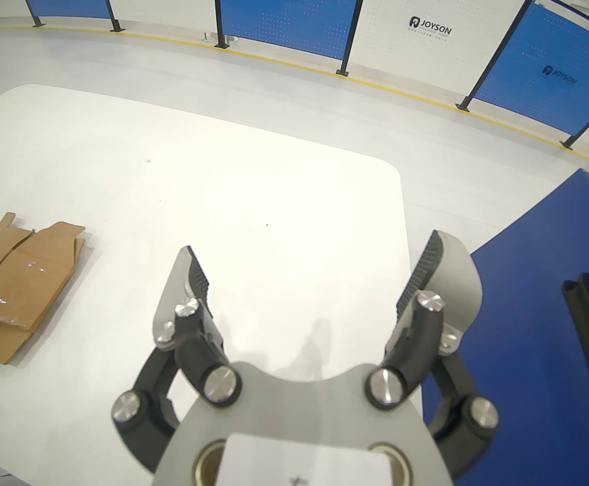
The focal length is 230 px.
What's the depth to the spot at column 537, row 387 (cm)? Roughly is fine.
Depth: 20 cm.
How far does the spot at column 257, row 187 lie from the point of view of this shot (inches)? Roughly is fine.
It's roughly 16 in from the lens.
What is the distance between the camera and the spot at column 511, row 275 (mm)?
About 278 mm from the camera.
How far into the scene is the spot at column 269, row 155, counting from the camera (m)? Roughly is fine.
Roughly 0.46 m from the viewpoint.
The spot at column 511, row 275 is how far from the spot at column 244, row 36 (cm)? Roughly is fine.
Around 340 cm, point to point.
